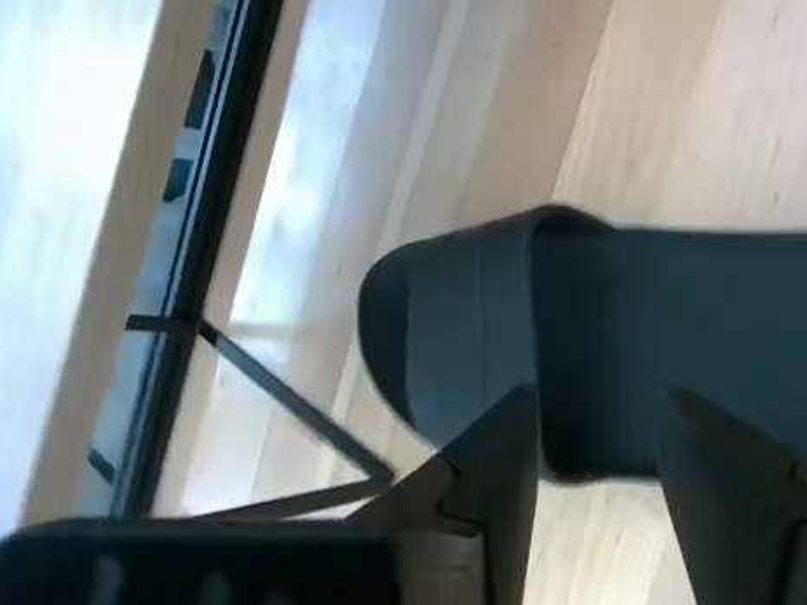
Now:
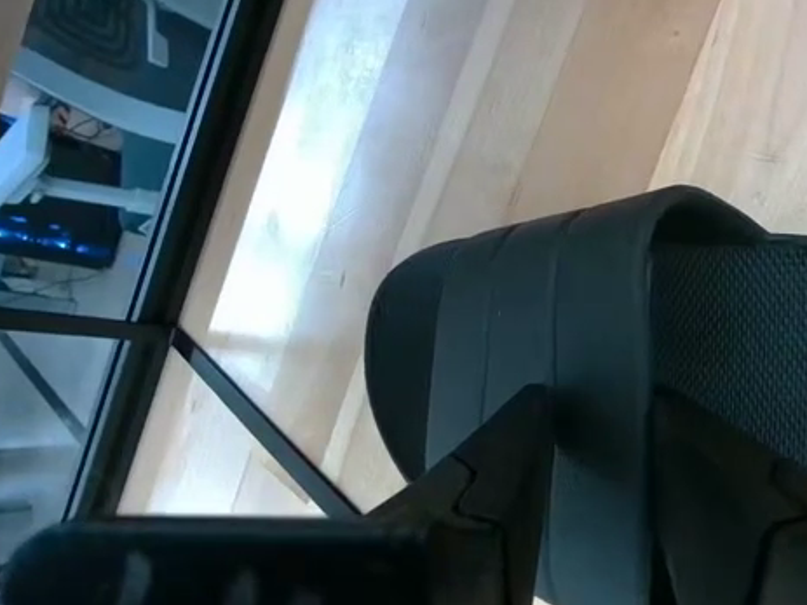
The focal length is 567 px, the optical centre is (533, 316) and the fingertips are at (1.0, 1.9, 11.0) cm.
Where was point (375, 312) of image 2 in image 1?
[363, 305]
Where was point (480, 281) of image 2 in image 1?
[434, 279]
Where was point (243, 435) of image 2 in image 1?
[265, 401]
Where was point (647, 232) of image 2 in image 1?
[527, 240]
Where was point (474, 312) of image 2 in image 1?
[432, 303]
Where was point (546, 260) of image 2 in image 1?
[473, 259]
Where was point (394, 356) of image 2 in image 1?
[380, 340]
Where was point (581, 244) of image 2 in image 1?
[492, 248]
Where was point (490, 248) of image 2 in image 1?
[439, 251]
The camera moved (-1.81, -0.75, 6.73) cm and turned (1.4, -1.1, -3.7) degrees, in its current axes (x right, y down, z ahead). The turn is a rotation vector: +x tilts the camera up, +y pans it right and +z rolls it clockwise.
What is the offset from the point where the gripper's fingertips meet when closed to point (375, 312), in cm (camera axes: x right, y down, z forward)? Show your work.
In image 1: (363, 305)
Lens distortion: small
With the camera's turn undone = (363, 305) rotated by (-1.4, 1.1, 3.7) degrees = (375, 308)
Shift in y = 308 - 312 = -4 px, too small to triangulate
Depth by eye ≈ 16.8 cm
Right of the camera = (x - centre x) × depth / focal length = (375 - 533) × 16.8 / 567 = -4.7 cm
Down from the camera = (y - centre y) × depth / focal length = (312 - 316) × 16.8 / 567 = -0.1 cm
Offset = (right, down, depth) - fingertips = (-4.7, -0.1, 16.8) - (1.0, 1.9, 11.0) = (-5.7, -2.0, 5.8) cm
Would the fingertips close on that exact spot? no
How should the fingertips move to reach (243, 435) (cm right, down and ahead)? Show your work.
In image 1: (265, 401)
Lens distortion: small
With the camera's turn undone = (265, 401) rotated by (-1.4, 1.1, 3.7) degrees = (272, 397)
Shift in y = 397 - 435 = -38 px
Pixels from centre = 397 - 316 = 81 px
Depth = (focal length × move down - pixels from centre × move ahead) / shift = (567 × (-0.75) - 81 × 6.73) / (-38) = (-425.25 - 545.13) / (-38) = -970.38 / (-38) = 25.5 cm
Right of the camera ≈ -13.2 cm
Down from the camera ≈ 5.4 cm
Offset = (right, down, depth) - fingertips = (-13.2, 5.4, 25.5) - (1.0, 1.9, 11.0) = (-14.2, 3.5, 14.5) cm
Would the fingertips close on that exact spot? no
